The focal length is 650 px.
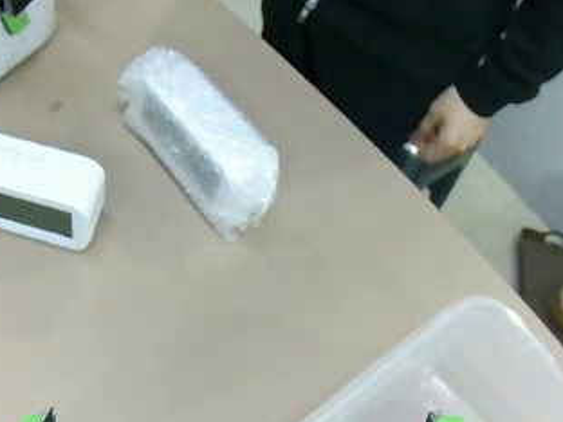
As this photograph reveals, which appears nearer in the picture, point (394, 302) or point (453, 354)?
point (453, 354)

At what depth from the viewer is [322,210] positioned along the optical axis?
61.1 cm

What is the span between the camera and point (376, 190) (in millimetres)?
639

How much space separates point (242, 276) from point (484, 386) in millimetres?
226

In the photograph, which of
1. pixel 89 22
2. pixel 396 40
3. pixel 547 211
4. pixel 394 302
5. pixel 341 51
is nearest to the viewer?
pixel 394 302

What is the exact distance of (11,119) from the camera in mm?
581

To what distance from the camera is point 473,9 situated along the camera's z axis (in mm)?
694

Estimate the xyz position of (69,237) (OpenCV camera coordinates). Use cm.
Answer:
(-17.1, 2.1, 51.3)

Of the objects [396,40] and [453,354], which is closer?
[453,354]

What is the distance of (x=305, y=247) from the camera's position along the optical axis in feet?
1.92

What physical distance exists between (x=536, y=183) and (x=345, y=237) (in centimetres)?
161.8

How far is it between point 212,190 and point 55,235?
0.445ft

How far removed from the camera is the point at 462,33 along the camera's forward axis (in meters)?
0.72

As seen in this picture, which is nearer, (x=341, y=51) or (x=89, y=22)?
(x=89, y=22)

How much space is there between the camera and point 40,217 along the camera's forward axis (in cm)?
49.4

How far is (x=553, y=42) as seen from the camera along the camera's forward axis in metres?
0.69

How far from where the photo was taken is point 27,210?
0.49 meters

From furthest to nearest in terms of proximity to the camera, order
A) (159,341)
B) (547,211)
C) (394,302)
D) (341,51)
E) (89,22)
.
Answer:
1. (547,211)
2. (341,51)
3. (89,22)
4. (394,302)
5. (159,341)

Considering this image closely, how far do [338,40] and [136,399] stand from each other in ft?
1.64

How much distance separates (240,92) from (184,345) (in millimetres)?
276

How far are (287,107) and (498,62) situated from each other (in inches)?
10.55

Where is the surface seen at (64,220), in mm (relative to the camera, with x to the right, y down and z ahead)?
(-169, 7, 494)

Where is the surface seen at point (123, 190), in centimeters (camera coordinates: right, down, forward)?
(-13.9, -1.9, 57.0)
